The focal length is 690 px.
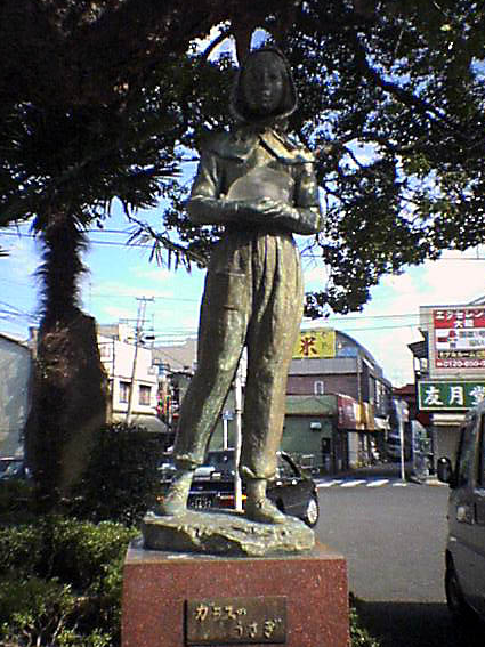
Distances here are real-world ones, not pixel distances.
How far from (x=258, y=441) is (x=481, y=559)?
286cm

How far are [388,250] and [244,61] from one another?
465cm

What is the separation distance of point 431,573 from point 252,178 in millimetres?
6885

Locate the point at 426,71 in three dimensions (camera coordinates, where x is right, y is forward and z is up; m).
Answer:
(2.19, 8.18, 3.01)

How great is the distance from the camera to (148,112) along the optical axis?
7.73m

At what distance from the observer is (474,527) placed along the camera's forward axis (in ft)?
18.0

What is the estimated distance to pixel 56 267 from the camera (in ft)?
27.8

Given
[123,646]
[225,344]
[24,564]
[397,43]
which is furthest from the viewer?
[397,43]

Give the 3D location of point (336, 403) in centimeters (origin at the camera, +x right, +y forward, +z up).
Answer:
(436, 3196, -372)

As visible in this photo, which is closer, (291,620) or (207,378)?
(291,620)

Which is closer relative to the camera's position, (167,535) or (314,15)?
(167,535)

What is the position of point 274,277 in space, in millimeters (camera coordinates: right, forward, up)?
(160, 3438, 229)

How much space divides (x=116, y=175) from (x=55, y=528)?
4.01 metres

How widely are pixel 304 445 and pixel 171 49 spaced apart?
88.1ft

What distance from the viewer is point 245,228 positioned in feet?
11.4

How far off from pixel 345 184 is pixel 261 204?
5.51 metres

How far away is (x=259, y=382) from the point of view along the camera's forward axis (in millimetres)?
3435

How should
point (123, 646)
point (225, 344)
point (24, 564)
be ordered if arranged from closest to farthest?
point (123, 646) → point (225, 344) → point (24, 564)

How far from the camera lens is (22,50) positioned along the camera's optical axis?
5829 mm

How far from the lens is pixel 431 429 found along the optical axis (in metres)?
24.3

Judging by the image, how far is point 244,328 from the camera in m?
3.43

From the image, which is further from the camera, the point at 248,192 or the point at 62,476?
the point at 62,476

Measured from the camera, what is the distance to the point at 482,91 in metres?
7.83
